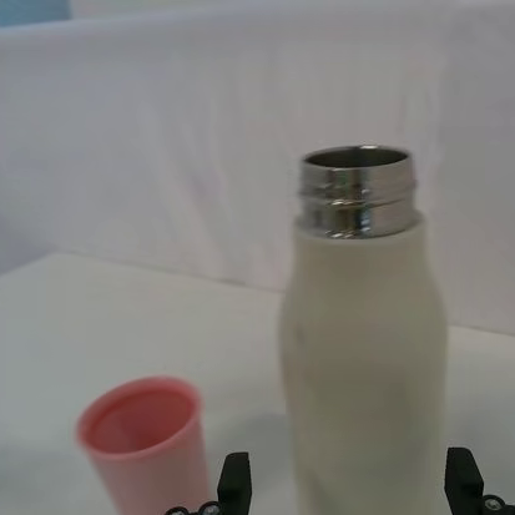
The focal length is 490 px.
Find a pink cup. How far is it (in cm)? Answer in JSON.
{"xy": [139, 433], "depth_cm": 30.5}
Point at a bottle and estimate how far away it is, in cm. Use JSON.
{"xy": [363, 327], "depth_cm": 17.1}
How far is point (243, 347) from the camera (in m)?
0.484
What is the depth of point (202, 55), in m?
0.472
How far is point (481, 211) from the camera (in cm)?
42.5
